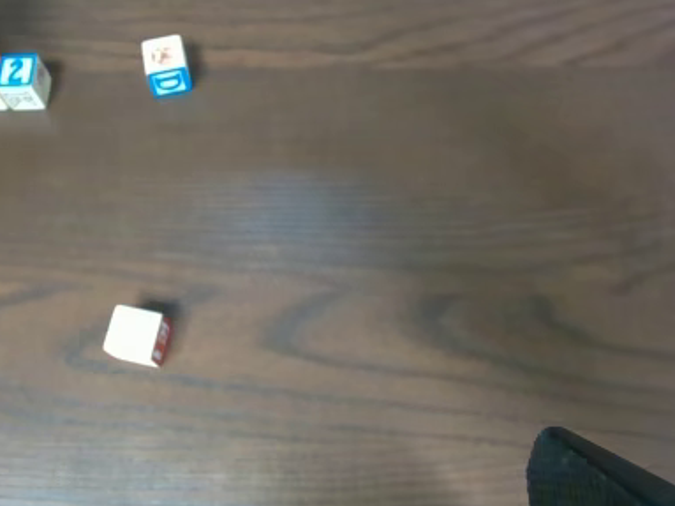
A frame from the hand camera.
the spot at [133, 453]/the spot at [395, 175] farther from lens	the spot at [395, 175]
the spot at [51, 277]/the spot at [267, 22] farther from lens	the spot at [267, 22]
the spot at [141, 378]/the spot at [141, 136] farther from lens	the spot at [141, 136]
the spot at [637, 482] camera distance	0.078 m
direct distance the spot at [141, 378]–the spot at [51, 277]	0.098 m
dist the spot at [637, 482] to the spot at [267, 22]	0.450 m
